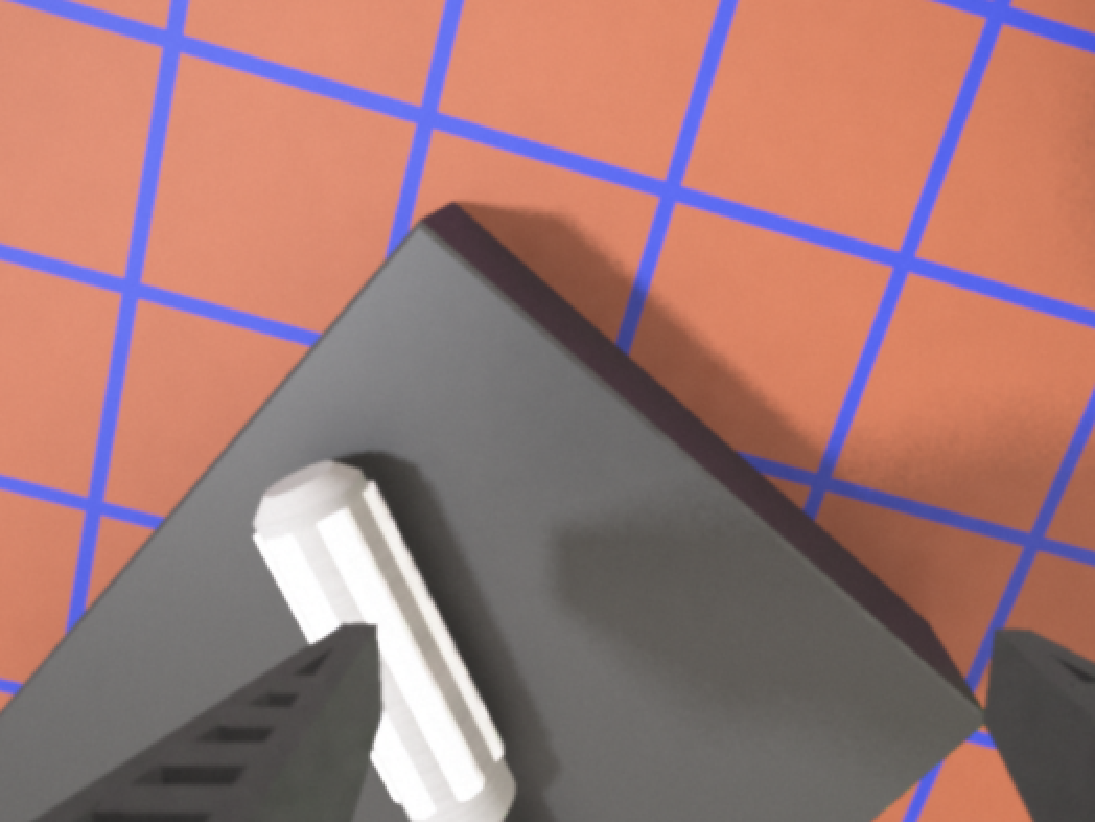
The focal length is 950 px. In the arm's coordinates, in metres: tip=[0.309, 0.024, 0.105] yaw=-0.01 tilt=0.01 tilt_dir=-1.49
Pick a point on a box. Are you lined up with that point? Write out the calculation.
Box: pixel (565, 597)
Where the gripper would land: (666, 540)
Error right in the image ≈ -0.016 m
Error up in the image ≈ -0.009 m
Image right, in the arm's axes = (cos(yaw), sin(yaw)) = (cos(-0.01), sin(-0.01)) = (1.000, -0.010)
Image up, in the arm's axes = (-sin(yaw), cos(yaw)) = (0.010, 1.000)
Move = error right · image right + error up · image up = -0.016 · (1.000, -0.010) + (-0.009) · (0.010, 1.000) = (-0.016, -0.009) m
Goal = tip + move = (0.309, 0.024) + (-0.016, -0.009) = (0.293, 0.015) m
Distance to move = √((-0.016)² + (-0.009)²) = 0.018 m
Lined up (within 0.02 m)? 0.018 < 0.02, so yes
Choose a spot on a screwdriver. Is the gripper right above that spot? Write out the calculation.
Screwdriver: pixel (425, 678)
Where the gripper would land: (666, 540)
Error right in the image ≈ -0.035 m
Error up in the image ≈ -0.014 m
Image right, in the arm's axes = (cos(yaw), sin(yaw)) = (cos(-0.01), sin(-0.01)) = (1.000, -0.010)
Image up, in the arm's axes = (-sin(yaw), cos(yaw)) = (0.010, 1.000)
Move = error right · image right + error up · image up = -0.035 · (1.000, -0.010) + (-0.014) · (0.010, 1.000) = (-0.035, -0.014) m
Goal = tip + move = (0.309, 0.024) + (-0.035, -0.014) = (0.274, 0.010) m
Distance to move = √((-0.035)² + (-0.014)²) = 0.038 m
Lined up (within 0.02 m)? 0.038 ≥ 0.02, so no
